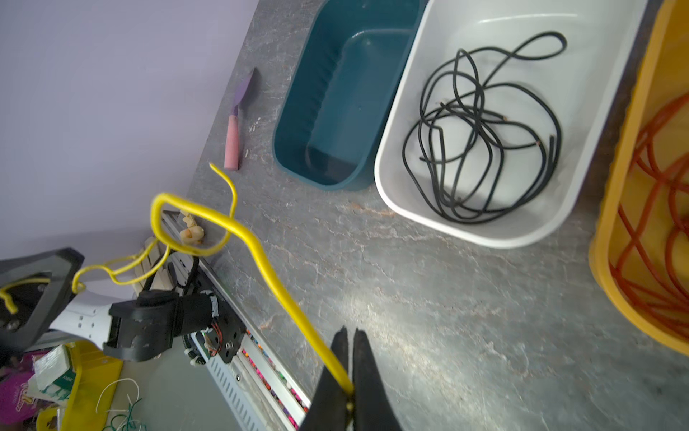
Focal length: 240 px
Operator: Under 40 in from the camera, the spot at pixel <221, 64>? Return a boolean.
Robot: true
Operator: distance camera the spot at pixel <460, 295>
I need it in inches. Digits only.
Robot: 10.1
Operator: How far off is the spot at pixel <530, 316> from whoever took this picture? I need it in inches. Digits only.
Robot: 8.9
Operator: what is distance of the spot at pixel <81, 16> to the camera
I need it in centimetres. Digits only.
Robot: 40.8
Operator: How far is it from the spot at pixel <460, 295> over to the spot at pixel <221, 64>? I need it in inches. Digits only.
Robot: 26.4
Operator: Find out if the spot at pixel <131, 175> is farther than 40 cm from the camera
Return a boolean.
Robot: true
